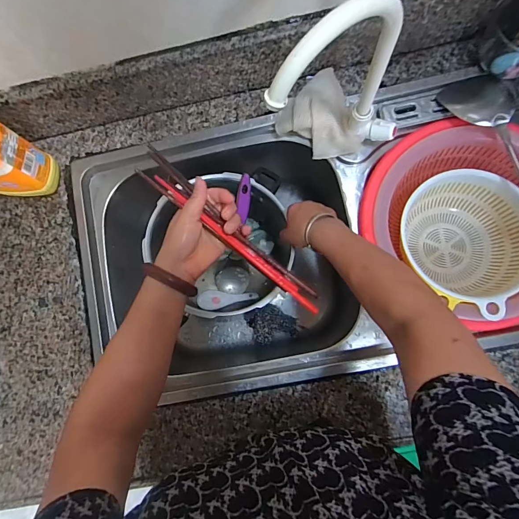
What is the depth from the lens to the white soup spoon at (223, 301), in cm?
72.8
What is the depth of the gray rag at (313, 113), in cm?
55.5
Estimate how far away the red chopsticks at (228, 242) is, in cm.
44.3
